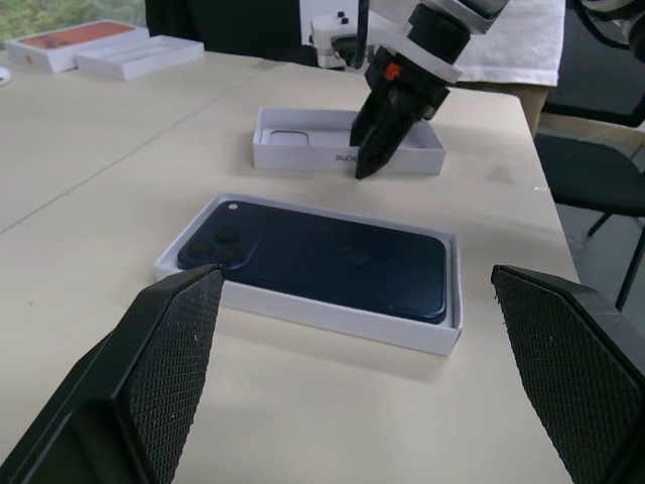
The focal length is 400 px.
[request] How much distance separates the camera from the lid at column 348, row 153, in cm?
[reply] Roughly 34.8 centimetres
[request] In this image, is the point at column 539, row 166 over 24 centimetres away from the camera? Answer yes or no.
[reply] Yes
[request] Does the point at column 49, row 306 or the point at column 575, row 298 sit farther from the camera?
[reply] The point at column 49, row 306
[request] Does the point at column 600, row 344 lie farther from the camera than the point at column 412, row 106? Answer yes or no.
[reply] No
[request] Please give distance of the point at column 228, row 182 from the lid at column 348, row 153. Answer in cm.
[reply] Roughly 10.6 centimetres
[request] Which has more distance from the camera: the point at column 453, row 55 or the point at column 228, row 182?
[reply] The point at column 228, row 182
